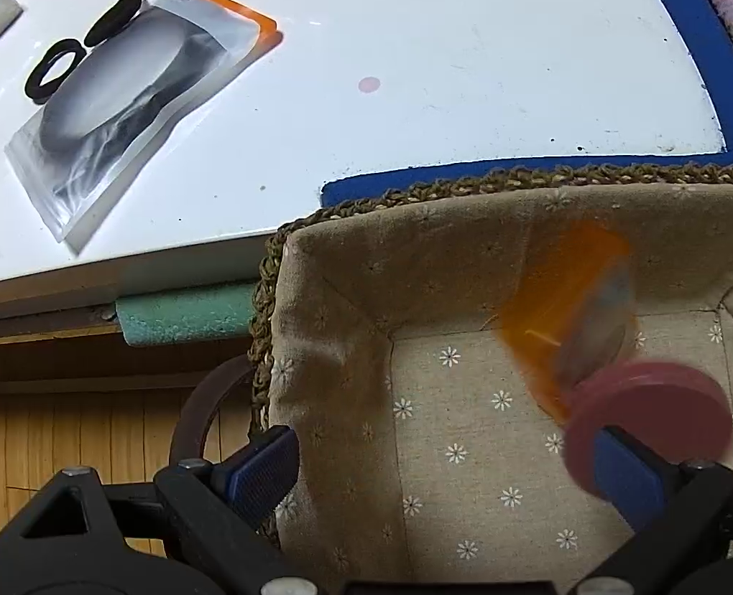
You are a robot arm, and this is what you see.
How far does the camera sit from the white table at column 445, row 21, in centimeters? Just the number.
24.7
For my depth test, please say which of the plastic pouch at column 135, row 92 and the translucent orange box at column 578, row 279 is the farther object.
plastic pouch
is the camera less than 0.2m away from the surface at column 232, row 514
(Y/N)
Y
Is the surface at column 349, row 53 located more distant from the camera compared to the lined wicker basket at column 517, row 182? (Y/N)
Y
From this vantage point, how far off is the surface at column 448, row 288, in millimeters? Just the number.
215
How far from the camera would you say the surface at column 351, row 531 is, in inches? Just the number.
7.3
